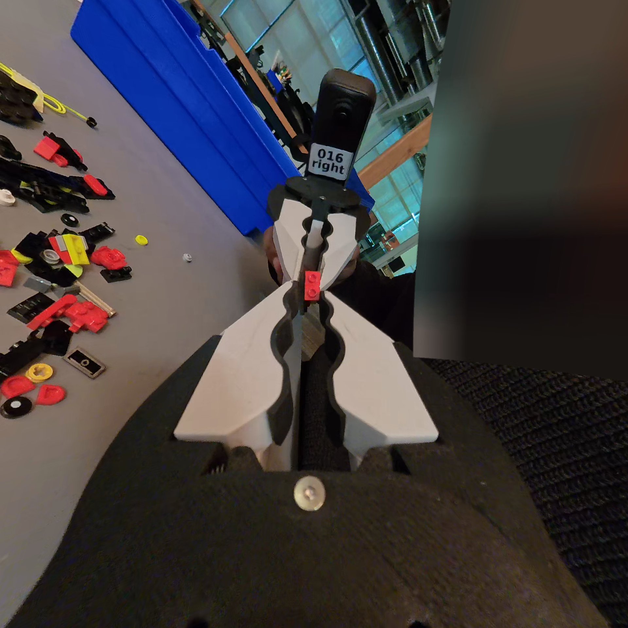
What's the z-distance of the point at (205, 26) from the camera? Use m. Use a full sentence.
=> The point at (205, 26) sits 2.91 meters from the camera.
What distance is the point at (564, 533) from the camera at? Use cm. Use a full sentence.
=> The depth of the point at (564, 533) is 13 centimeters.
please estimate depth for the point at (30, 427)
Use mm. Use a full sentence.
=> Looking through the camera, the point at (30, 427) is about 102 millimeters away.
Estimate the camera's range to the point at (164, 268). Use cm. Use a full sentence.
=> The point at (164, 268) lies at roughly 21 centimeters from the camera.
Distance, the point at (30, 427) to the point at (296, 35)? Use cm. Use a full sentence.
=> The real-world distance between the point at (30, 427) and the point at (296, 35) is approximately 677 centimeters.
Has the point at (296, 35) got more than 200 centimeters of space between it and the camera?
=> Yep.
